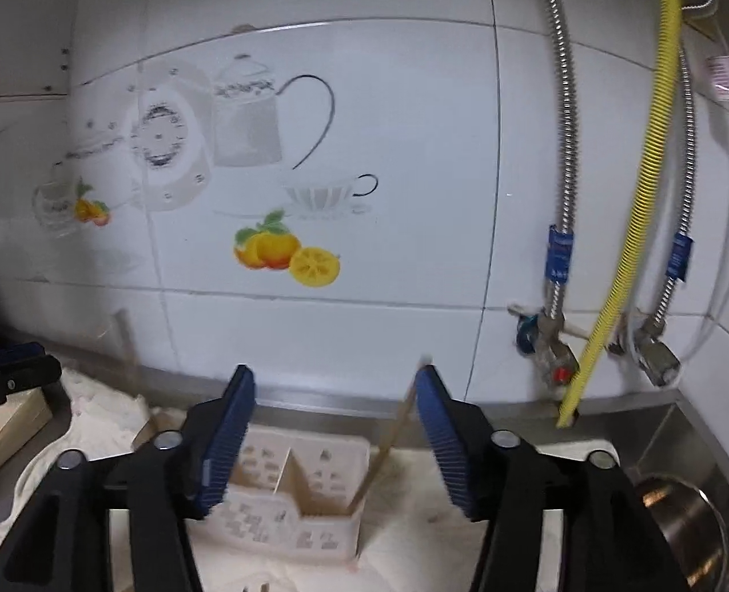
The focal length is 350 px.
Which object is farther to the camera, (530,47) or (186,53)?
(186,53)

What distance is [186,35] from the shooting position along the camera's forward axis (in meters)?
0.226

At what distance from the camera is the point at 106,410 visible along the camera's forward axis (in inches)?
14.20

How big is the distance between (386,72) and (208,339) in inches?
12.44

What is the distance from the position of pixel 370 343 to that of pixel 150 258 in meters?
0.247

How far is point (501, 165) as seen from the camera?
0.257 m

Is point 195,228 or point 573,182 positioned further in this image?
point 195,228

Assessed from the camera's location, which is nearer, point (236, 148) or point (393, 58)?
point (393, 58)

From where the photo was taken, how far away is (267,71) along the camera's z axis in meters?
0.241

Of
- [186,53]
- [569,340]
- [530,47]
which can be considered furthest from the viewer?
[569,340]

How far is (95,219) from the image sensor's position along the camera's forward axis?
12.16 inches

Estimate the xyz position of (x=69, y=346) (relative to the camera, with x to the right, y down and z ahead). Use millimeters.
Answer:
(-448, 83, 396)

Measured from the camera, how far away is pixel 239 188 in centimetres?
28.6

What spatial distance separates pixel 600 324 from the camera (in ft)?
0.947

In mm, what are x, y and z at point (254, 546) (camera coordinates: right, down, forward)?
(-97, 239, 259)

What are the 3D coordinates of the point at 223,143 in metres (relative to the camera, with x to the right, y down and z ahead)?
(-0.121, -0.134, 0.269)

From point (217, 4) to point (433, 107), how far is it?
0.218m

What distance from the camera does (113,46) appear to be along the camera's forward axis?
0.227 meters

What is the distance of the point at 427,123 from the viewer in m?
0.250

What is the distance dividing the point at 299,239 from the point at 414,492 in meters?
0.292

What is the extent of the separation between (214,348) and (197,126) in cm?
23.3

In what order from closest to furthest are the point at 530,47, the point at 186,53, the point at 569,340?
the point at 530,47
the point at 186,53
the point at 569,340

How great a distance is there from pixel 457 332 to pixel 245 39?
32.6cm
